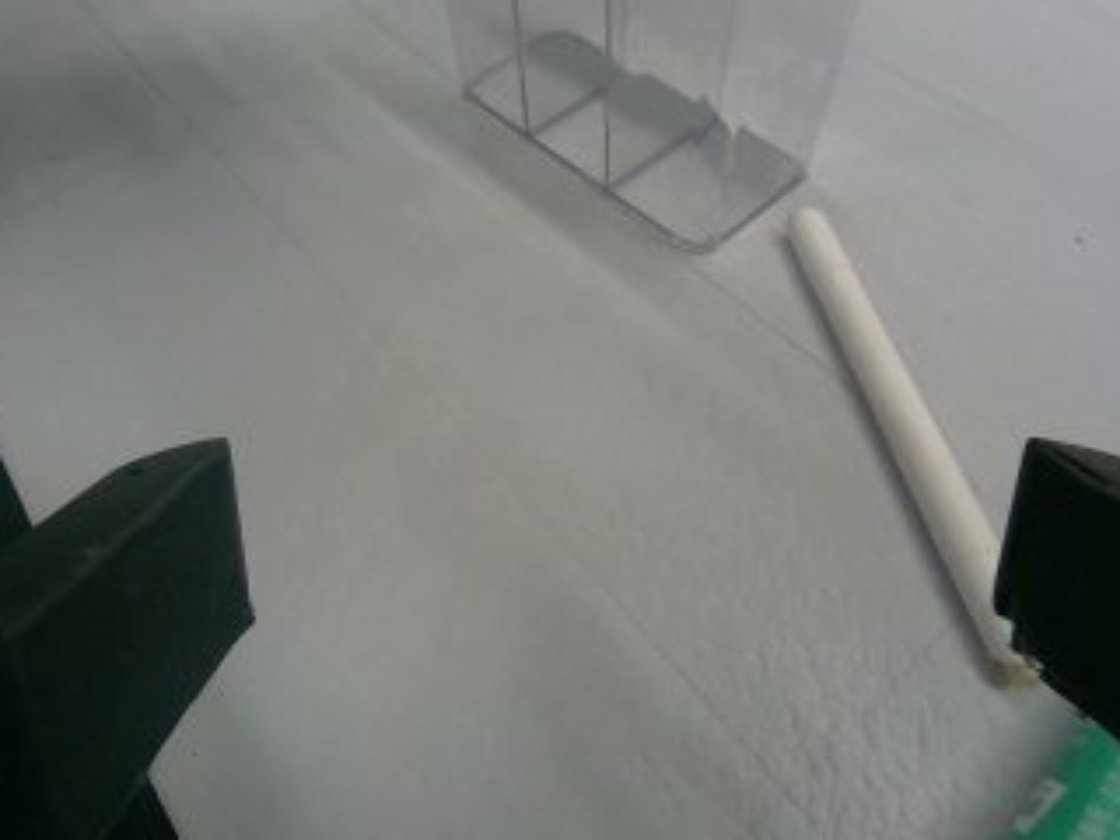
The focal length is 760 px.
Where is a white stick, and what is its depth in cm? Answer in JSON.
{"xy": [950, 505], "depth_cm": 18.6}
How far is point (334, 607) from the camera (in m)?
0.191
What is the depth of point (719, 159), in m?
0.212
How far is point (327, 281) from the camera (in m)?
0.248
